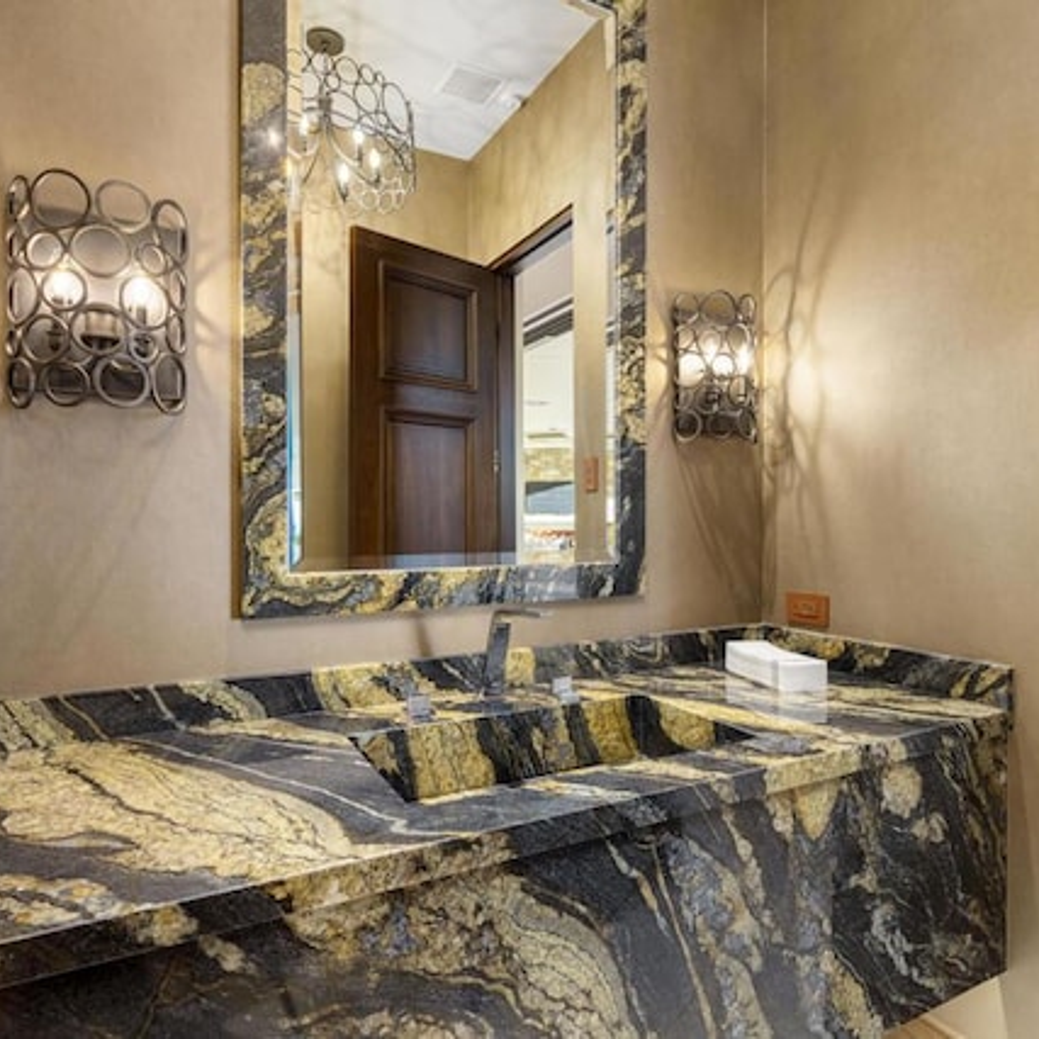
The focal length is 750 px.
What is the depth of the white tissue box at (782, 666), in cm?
164.7
